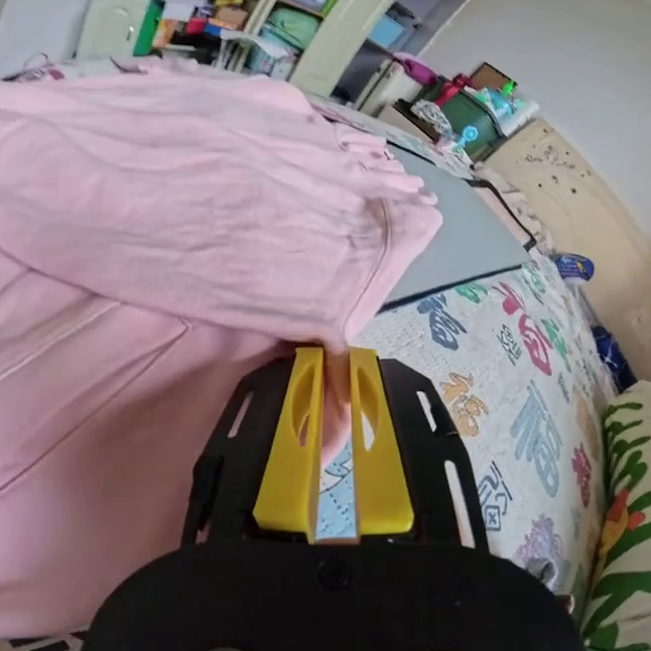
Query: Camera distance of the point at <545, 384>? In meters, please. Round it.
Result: The camera is 0.64 m from the point at <545, 384>.
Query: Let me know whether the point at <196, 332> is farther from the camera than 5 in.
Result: Yes.
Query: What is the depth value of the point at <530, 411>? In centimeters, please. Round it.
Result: The point at <530, 411> sits about 52 cm away.
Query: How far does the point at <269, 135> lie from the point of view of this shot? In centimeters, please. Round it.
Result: It's about 51 cm away.
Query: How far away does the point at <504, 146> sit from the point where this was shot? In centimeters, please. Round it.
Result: Somewhere near 244 cm.
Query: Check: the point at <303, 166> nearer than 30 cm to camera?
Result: No.
